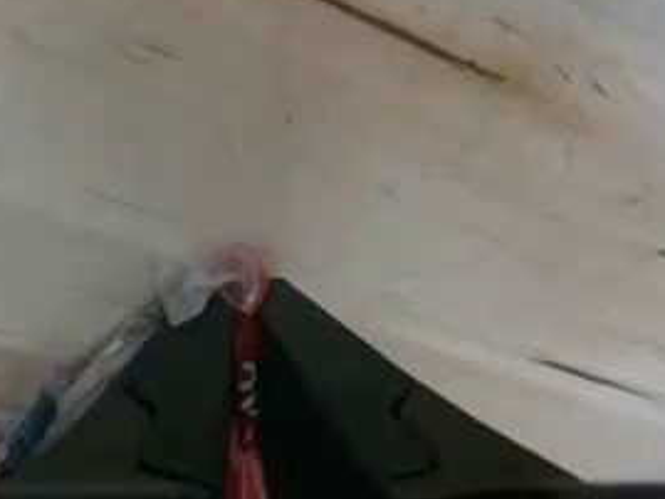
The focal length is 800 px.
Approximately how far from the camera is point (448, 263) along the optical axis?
118 mm

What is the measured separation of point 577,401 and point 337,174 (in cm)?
5.9

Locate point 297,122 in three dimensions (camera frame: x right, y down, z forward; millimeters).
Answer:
(-5, -16, 100)

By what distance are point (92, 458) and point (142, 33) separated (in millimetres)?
51

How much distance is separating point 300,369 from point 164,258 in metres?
0.036

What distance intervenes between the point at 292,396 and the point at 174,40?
43 mm

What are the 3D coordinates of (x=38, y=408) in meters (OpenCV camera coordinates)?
(-0.044, 0.024, 0.117)

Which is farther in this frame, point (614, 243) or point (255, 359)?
point (614, 243)

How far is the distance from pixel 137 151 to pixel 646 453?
10.1 cm

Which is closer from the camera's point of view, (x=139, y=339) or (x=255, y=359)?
(x=255, y=359)

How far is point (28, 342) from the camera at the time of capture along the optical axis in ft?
0.366

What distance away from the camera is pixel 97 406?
0.226 feet

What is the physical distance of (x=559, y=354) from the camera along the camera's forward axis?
0.132 meters

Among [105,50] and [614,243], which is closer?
[105,50]

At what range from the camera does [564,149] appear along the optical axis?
0.111 meters

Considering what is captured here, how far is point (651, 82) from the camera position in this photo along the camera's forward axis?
0.352 ft

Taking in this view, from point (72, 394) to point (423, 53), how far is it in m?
0.069

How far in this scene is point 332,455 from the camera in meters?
0.071

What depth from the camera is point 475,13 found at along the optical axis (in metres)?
0.097

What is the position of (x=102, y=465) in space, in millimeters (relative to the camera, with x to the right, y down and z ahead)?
(-17, 16, 60)

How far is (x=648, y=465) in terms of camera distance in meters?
0.150
